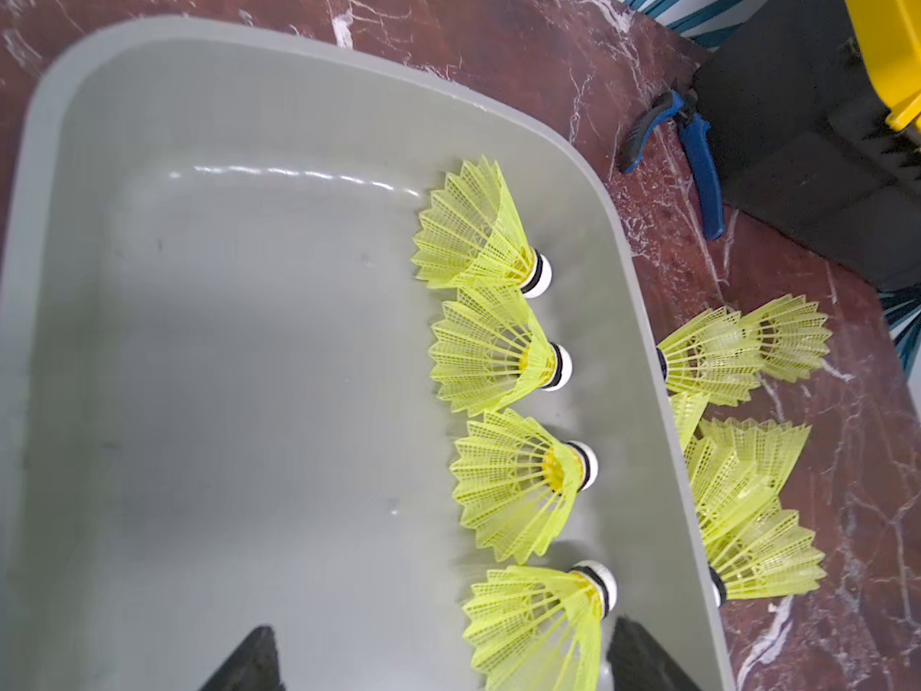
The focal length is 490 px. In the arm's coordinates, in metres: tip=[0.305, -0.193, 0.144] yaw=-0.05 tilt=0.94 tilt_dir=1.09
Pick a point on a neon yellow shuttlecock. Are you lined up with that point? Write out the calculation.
Neon yellow shuttlecock: at (536, 613)
Going straight down, the gripper lands at: (293, 602)
Offset right in the image ~ 0.105 m
Offset up in the image ~ -0.007 m
Image right, in the arm's axes = (cos(yaw), sin(yaw)) = (cos(-0.05), sin(-0.05)) = (0.999, -0.050)
Image up, in the arm's axes = (-sin(yaw), cos(yaw)) = (0.050, 0.999)
Move = offset right * image right + offset up * image up = 0.105 * (0.999, -0.050) + (-0.007) * (0.050, 0.999) = (0.105, -0.012) m
Goal = tip + move = (0.305, -0.193) + (0.105, -0.012) = (0.410, -0.205) m
Length of the move = sqrt(0.105**2 + (-0.012)**2) = 0.106 m
Lined up (within 0.02 m)? 0.106 >= 0.02, so no
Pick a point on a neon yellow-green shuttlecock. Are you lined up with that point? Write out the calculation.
Neon yellow-green shuttlecock: at (787, 328)
Going straight down, the gripper lands at: (293, 602)
Offset right in the image ~ 0.335 m
Offset up in the image ~ 0.167 m
Image right, in the arm's axes = (cos(yaw), sin(yaw)) = (cos(-0.05), sin(-0.05)) = (0.999, -0.050)
Image up, in the arm's axes = (-sin(yaw), cos(yaw)) = (0.050, 0.999)
Move = offset right * image right + offset up * image up = 0.335 * (0.999, -0.050) + 0.167 * (0.050, 0.999) = (0.343, 0.150) m
Goal = tip + move = (0.305, -0.193) + (0.343, 0.150) = (0.648, -0.043) m
Length of the move = sqrt(0.343**2 + 0.150**2) = 0.374 m
Lined up (within 0.02 m)? 0.374 >= 0.02, so no
